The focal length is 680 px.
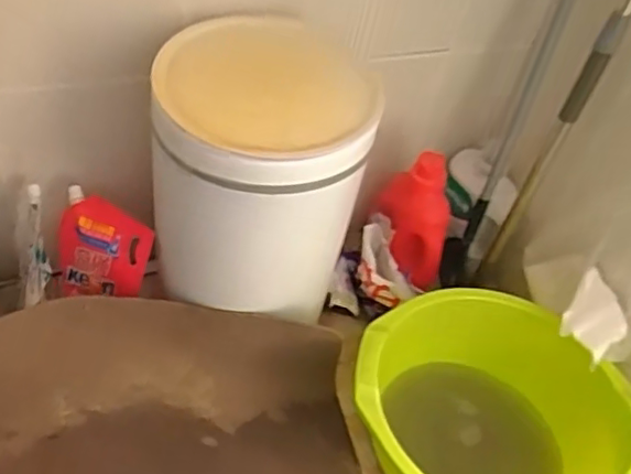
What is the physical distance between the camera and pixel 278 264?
981 mm

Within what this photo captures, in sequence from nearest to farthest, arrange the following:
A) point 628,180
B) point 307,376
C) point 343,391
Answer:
point 628,180, point 307,376, point 343,391

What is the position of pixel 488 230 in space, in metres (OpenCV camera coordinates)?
(0.264, -0.008, 1.103)

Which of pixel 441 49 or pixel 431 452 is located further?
pixel 431 452

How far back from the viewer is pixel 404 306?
38.92 inches

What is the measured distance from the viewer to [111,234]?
0.950 meters

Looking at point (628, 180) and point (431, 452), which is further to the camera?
point (431, 452)

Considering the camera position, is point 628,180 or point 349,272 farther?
point 349,272

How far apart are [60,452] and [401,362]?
54.5 centimetres

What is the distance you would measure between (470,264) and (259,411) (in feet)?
1.370

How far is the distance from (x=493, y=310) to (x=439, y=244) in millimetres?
152

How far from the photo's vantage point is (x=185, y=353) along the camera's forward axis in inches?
39.11

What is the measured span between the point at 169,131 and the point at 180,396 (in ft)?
1.544

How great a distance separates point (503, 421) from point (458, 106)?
18.63 inches

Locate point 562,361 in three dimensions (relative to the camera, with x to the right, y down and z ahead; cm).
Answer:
(34.1, 17.5, 100.4)

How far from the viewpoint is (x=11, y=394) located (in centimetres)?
92.5

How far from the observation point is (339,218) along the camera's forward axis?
2.848ft

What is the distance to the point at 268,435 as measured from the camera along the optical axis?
104.7 cm

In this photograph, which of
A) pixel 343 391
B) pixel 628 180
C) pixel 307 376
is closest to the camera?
pixel 628 180

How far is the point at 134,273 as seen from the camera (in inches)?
39.64

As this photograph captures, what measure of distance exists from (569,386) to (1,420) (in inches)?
32.28

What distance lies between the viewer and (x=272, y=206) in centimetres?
87.4

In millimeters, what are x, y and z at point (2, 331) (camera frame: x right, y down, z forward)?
(-432, 130, 887)
